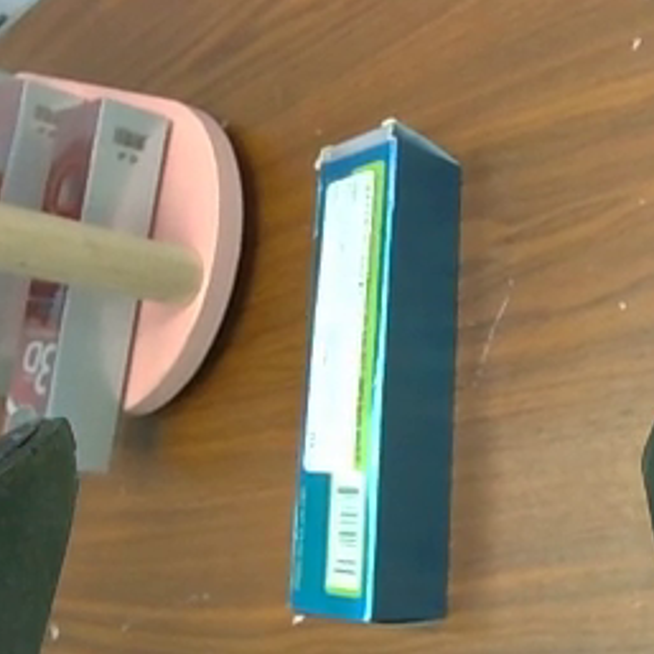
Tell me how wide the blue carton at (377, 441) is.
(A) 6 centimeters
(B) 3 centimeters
A
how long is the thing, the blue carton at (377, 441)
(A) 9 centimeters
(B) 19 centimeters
B
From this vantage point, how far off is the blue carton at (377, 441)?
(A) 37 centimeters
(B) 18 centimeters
A
